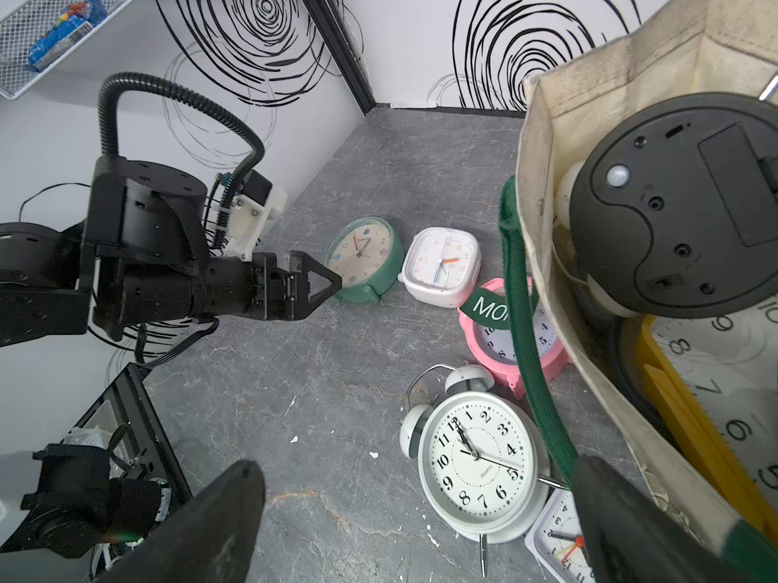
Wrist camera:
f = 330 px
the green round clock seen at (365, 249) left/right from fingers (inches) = left 3.1
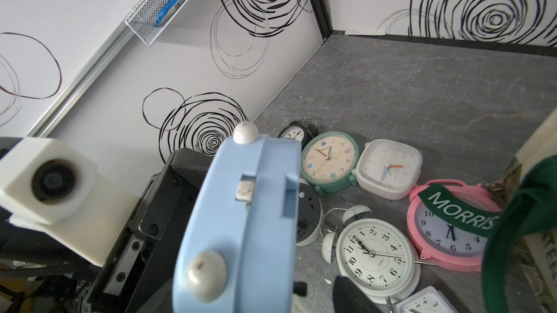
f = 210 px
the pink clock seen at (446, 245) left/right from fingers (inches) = right 10.3
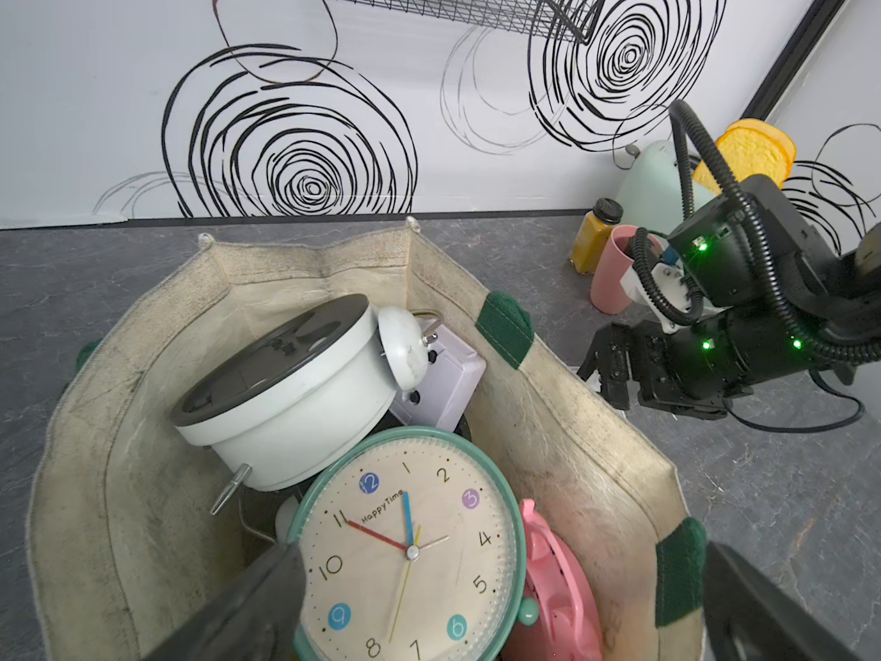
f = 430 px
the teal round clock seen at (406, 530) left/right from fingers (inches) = left 2.0
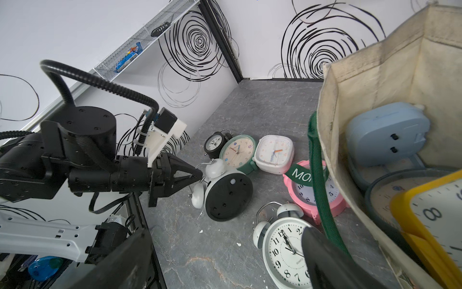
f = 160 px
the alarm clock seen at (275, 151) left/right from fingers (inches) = right 4.9
